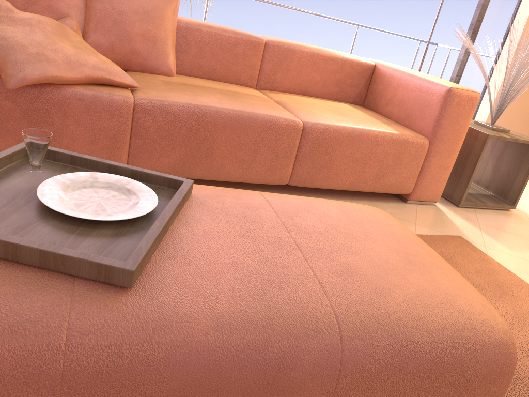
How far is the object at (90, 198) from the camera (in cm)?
96.7
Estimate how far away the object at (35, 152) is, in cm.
102.3
